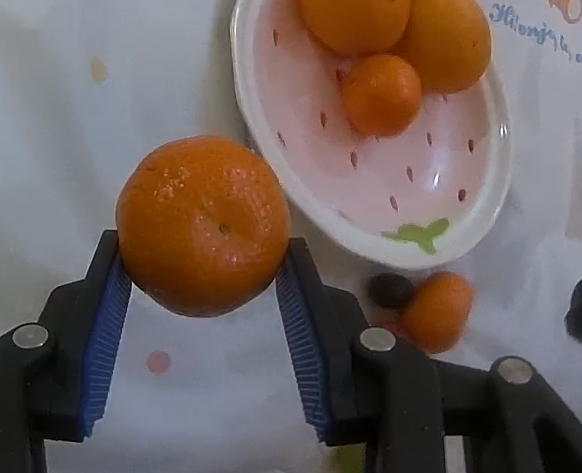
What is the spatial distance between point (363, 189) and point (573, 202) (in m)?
0.21

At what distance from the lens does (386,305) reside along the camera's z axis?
0.823 ft

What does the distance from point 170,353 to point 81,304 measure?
0.376ft

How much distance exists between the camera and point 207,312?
0.11 meters

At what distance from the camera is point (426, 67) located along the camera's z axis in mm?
248

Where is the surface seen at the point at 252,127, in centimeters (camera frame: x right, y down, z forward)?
(-1.6, -4.6, 19.4)

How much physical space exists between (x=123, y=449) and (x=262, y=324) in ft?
0.28

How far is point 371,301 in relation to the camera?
0.25 meters

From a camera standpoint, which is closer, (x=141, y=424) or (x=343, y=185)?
(x=141, y=424)

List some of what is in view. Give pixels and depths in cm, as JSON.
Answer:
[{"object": "small orange", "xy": [437, 311], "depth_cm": 23.7}, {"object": "large mandarin", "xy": [205, 227], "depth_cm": 10.0}]

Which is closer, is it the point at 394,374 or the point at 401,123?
the point at 394,374

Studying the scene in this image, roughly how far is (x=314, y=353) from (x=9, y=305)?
0.432 feet

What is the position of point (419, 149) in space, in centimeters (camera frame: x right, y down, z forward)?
(7.9, -4.9, 27.8)

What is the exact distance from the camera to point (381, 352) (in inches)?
3.27

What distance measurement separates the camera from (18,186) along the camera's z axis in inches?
6.20

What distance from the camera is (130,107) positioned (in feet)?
0.60

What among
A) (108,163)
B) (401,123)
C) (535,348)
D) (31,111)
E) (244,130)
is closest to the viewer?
(31,111)

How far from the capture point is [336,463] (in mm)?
226
